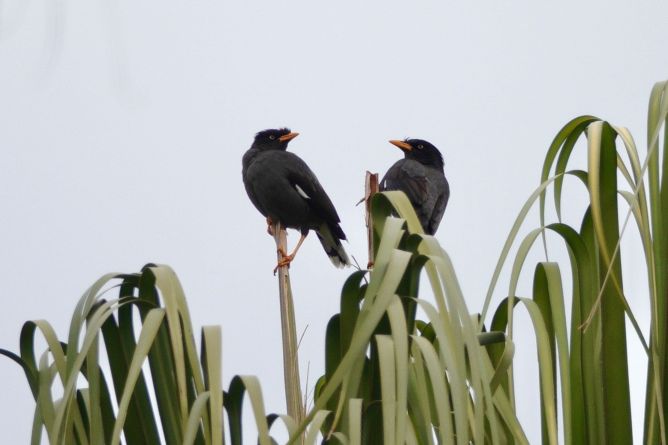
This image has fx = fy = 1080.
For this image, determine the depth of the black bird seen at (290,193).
about 1593 mm
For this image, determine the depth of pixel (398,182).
about 1728 mm
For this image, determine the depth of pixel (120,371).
about 879 mm
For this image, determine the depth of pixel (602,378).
about 824 mm
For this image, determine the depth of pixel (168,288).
about 840 mm
